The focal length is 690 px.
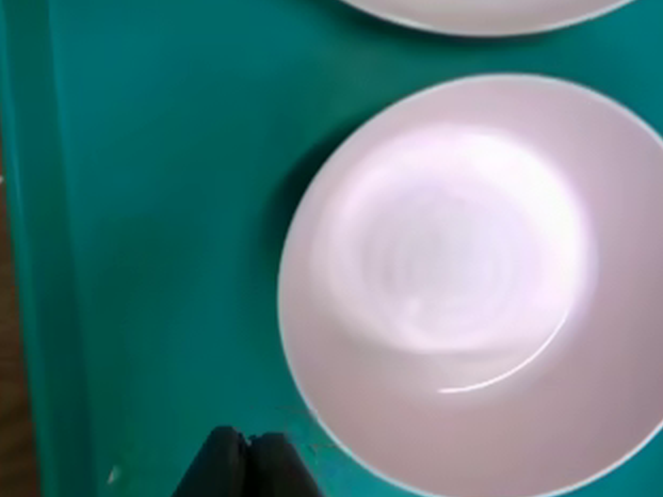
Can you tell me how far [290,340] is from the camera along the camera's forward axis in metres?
0.190

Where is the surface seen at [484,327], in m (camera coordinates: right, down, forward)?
(0.050, 0.026, 0.241)

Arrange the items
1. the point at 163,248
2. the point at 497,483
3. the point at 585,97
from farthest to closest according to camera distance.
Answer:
the point at 163,248
the point at 497,483
the point at 585,97

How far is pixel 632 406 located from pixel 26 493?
0.202 meters

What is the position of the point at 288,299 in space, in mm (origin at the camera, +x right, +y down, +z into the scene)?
(-12, 14, 190)

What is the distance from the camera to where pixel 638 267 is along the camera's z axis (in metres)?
0.221

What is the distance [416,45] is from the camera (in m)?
0.227

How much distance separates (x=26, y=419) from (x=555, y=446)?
17.4 centimetres

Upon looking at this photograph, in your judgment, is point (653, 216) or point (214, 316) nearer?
point (653, 216)

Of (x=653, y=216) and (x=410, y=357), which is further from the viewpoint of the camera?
(x=410, y=357)

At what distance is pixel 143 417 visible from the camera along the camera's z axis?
238 millimetres

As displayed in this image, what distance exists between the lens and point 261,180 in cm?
22.9

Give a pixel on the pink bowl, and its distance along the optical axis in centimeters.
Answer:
(495, 291), 23.9 centimeters

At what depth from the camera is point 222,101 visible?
8.79 inches

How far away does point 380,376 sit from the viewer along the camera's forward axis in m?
0.233

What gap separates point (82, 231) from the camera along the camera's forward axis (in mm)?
225

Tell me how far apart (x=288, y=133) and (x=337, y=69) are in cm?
2.6

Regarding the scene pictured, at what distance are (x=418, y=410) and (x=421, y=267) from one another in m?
0.046
